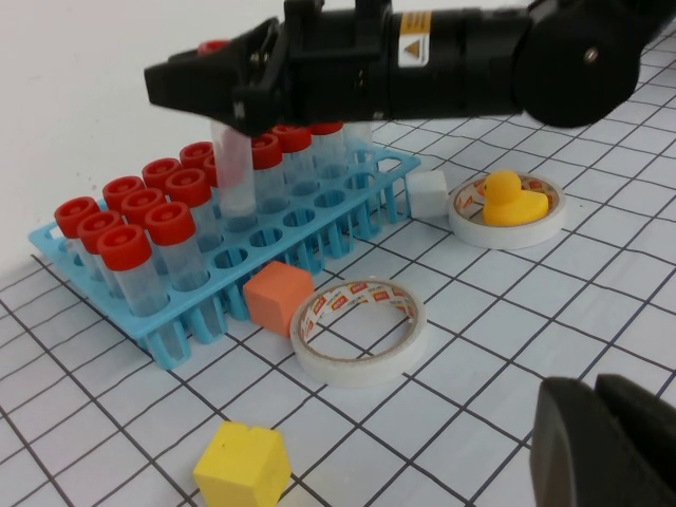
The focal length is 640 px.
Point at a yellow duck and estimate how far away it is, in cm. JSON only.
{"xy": [517, 200], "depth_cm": 50.6}
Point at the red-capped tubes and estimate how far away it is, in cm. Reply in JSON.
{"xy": [128, 248], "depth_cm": 38.3}
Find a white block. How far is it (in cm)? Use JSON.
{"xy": [428, 194], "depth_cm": 54.3}
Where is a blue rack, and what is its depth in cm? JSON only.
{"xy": [160, 338], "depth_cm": 42.5}
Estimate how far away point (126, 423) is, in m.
0.409
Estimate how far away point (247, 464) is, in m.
0.324
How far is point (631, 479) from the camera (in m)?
0.078
